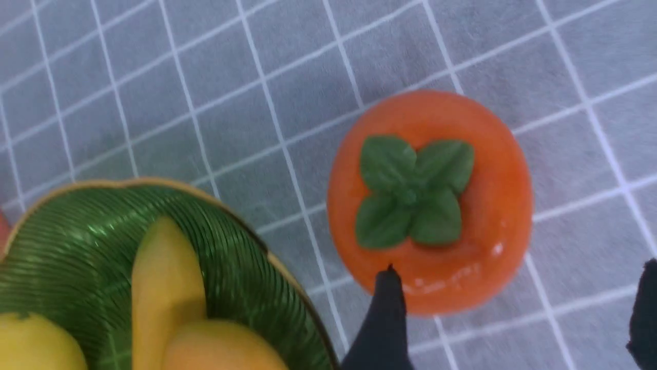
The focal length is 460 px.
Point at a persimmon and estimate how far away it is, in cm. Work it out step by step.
Pixel: (455, 274)
Edge pixels: (429, 91), (429, 314)
Apparent span = 314 - 91 = 223 px
Real span ≈ 9.2 cm
Depth = focal length × real span / apparent span = 460 × 9.2 / 223 = 19.0 cm
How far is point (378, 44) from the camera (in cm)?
25.9
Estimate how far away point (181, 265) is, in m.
0.240
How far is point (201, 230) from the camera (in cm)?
25.4
